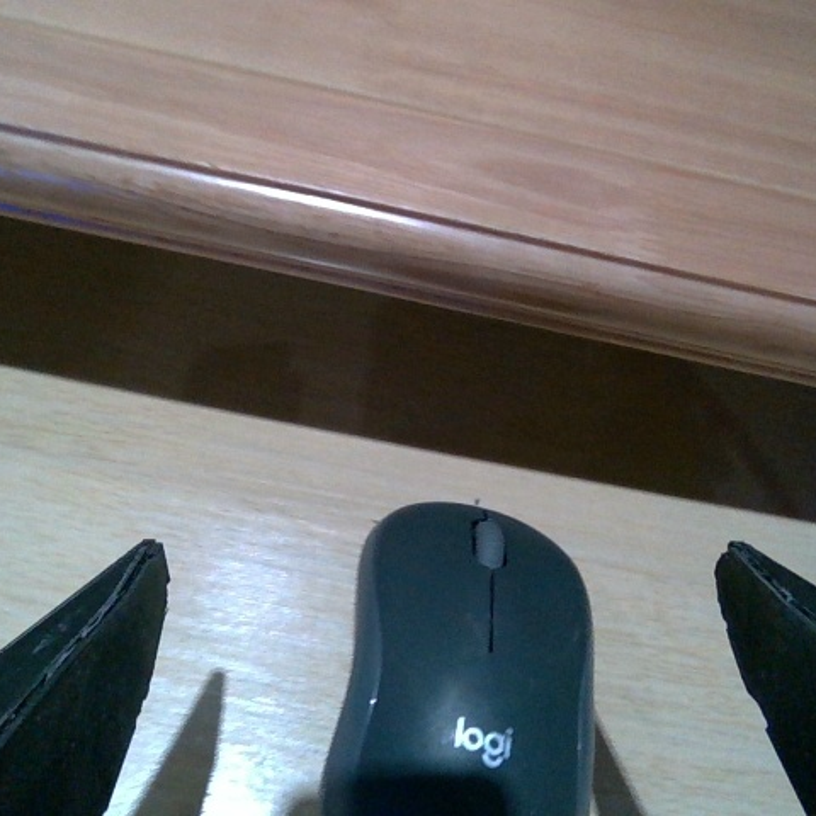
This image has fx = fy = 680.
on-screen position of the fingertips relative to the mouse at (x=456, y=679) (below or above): Above.
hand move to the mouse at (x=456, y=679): 0.01 metres right, 0.04 metres down, 0.01 metres forward.
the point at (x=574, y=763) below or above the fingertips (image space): Below.
